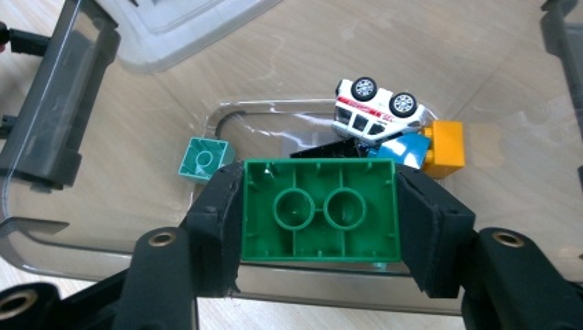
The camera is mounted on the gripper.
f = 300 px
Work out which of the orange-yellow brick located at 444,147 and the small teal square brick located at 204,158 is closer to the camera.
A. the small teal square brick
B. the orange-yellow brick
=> B.
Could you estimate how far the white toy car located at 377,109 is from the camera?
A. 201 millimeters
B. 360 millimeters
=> A.
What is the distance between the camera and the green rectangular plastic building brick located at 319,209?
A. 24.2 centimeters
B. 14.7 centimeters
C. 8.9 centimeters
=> C.
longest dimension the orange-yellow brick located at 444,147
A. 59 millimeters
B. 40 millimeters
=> B.
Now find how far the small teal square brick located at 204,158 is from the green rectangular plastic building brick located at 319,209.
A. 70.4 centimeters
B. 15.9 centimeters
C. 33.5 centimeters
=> B.
